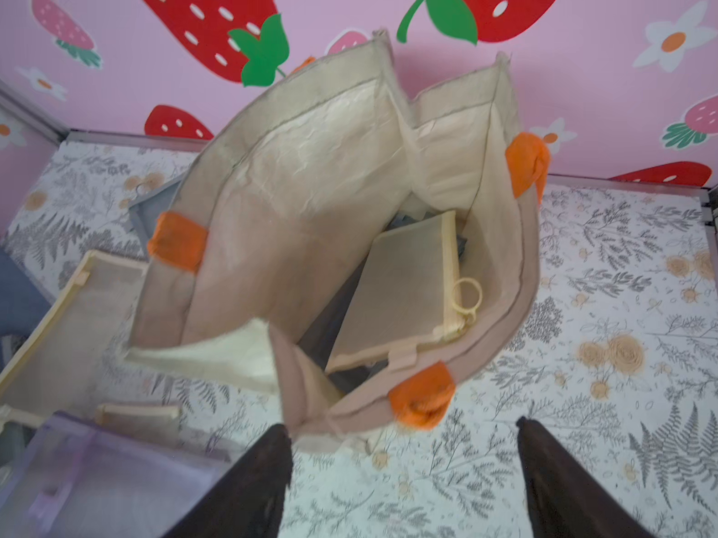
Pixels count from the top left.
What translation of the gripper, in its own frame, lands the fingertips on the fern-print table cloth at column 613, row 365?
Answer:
Right 10.2 in, then down 7.2 in, then forward 9.0 in.
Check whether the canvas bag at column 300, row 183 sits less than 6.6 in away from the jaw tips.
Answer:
No.
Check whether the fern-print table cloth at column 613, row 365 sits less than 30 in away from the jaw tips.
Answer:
Yes.
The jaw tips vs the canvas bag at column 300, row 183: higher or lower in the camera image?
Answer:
Lower.
